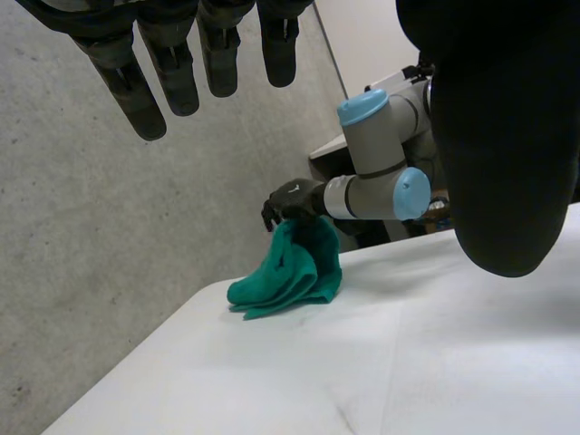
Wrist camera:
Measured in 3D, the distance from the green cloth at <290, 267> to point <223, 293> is two hundred eighty-seven millimetres.
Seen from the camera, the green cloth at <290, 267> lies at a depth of five hundred eighty-three millimetres.
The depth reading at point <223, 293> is eight hundred ten millimetres.
